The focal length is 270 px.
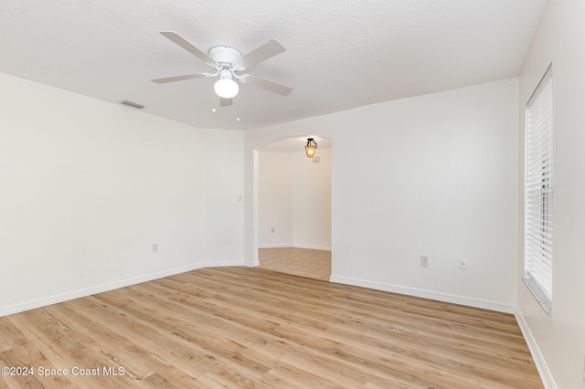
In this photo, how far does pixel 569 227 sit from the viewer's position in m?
1.48

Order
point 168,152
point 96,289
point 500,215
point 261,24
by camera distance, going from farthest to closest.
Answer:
point 168,152
point 96,289
point 500,215
point 261,24

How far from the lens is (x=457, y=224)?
3203 millimetres

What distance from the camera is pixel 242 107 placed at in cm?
379

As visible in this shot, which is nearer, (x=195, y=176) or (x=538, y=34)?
(x=538, y=34)

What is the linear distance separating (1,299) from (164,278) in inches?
69.9

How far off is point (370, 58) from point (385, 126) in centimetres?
135

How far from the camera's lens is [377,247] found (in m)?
3.72

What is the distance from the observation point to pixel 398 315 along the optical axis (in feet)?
9.38

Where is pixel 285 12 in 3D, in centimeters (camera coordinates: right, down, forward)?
(-5, -125, 186)

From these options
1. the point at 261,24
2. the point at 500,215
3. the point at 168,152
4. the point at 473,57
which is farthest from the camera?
the point at 168,152

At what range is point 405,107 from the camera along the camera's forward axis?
3.53m

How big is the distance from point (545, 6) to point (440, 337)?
2613 millimetres

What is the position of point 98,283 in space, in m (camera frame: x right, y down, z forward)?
(-2.55, 1.17, 3.56)

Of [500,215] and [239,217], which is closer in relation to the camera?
[500,215]

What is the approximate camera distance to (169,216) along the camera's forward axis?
4.45 m

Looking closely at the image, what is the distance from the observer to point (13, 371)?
75.5 inches

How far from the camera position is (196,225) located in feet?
16.0

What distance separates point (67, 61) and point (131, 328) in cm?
259

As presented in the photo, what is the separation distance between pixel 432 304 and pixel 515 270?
917 millimetres

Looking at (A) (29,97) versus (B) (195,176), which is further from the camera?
(B) (195,176)

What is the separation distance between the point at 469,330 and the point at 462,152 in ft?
6.25

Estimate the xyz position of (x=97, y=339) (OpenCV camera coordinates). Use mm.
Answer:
(-1695, 1259, 2354)
